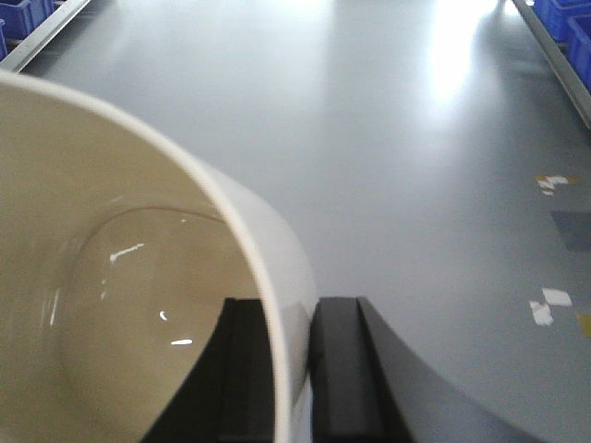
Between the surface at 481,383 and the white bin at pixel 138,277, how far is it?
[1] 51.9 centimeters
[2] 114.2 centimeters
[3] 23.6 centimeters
[2] 114.2 centimeters
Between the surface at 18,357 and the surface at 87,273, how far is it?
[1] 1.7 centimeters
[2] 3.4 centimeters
[2] 3.4 centimeters
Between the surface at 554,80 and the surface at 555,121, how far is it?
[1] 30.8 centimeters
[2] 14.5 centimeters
[1] 30.8 centimeters
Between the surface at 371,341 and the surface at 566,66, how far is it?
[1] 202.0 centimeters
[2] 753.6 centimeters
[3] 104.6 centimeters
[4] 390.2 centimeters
[1] 202.0 centimeters
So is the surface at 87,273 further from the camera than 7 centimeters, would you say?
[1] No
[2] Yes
[2] Yes
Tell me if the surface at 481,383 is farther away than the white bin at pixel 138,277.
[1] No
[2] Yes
[2] Yes
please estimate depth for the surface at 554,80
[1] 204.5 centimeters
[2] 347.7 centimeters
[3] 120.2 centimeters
[1] 204.5 centimeters
